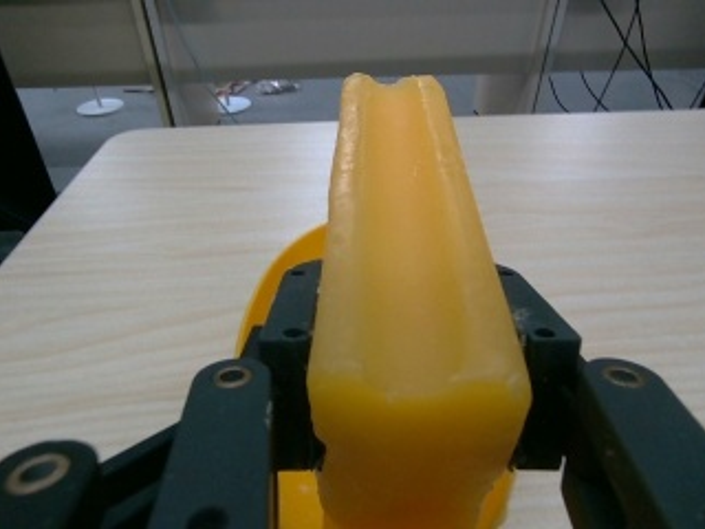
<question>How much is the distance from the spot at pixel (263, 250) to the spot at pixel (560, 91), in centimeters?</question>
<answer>161.7 centimeters</answer>
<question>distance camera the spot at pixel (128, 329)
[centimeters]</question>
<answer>21.4 centimeters</answer>
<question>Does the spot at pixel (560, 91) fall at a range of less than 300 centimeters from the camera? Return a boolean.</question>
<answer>true</answer>
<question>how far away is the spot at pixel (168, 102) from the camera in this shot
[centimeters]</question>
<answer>147.2 centimeters</answer>
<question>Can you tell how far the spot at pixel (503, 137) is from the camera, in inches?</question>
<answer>14.8 inches</answer>
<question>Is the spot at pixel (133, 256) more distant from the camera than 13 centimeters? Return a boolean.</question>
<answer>true</answer>
